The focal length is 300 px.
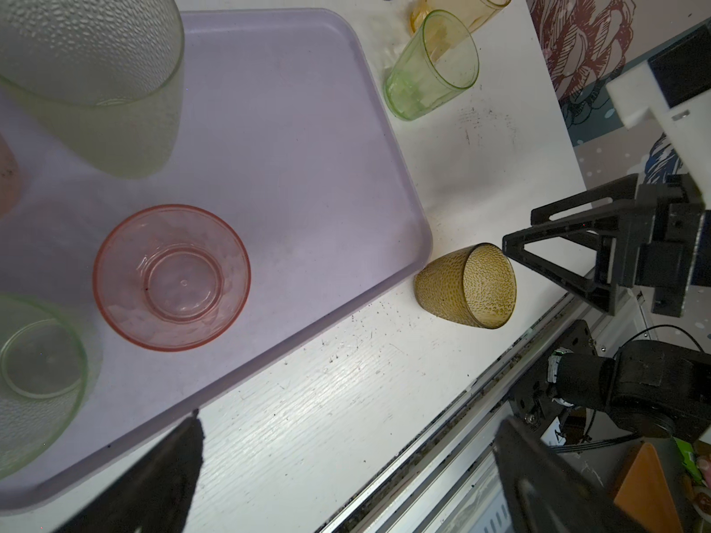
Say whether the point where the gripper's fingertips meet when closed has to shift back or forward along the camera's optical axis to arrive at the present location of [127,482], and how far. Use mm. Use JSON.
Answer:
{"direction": "back", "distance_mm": 28}

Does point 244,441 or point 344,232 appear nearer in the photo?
point 244,441

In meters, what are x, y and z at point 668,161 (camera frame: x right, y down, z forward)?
(0.496, -0.156, 0.484)

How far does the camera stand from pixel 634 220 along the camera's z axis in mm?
175

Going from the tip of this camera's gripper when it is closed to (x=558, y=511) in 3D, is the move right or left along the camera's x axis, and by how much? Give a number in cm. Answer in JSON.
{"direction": "right", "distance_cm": 5.0}

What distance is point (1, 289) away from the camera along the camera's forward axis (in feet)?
0.59

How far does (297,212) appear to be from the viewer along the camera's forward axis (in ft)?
0.90

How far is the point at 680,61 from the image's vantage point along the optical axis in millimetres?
167

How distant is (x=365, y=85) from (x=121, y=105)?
260 millimetres

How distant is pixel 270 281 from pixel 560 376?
394 millimetres

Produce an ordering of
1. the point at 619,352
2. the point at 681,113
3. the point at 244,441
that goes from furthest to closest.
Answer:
the point at 619,352, the point at 244,441, the point at 681,113

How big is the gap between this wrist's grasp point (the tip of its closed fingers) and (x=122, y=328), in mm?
126

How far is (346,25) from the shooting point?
1.022 feet

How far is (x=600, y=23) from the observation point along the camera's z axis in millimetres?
485

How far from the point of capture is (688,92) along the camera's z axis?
0.17 meters

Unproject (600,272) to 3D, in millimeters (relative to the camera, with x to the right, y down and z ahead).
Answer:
(160, 3, 200)

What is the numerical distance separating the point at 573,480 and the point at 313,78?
1.071 feet

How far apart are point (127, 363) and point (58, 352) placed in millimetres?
38

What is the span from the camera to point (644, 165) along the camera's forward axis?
0.51m

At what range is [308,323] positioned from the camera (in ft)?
0.89

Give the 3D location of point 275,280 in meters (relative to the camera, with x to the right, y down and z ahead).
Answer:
(-0.070, 0.011, 0.259)

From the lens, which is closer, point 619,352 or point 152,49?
point 152,49

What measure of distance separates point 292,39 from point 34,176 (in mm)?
233

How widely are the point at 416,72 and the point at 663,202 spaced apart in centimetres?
21.2

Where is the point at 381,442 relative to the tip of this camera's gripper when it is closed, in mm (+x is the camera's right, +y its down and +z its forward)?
(28, 112, 203)

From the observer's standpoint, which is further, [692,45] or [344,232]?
[344,232]

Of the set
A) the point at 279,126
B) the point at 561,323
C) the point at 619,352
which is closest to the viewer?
the point at 279,126
